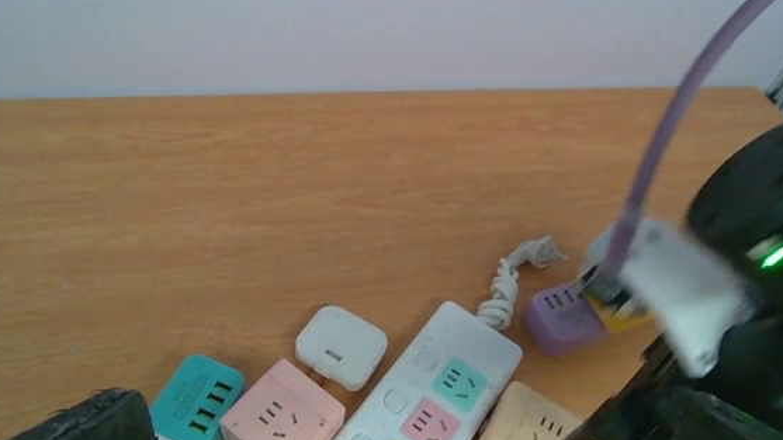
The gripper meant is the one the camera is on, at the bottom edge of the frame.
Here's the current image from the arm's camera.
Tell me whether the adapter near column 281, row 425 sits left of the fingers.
Yes.
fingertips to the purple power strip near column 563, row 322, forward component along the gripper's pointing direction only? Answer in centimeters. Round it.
32 cm.
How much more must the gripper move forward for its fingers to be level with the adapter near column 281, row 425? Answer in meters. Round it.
0.19 m.
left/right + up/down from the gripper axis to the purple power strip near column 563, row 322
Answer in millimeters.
131 mm right and 207 mm down.
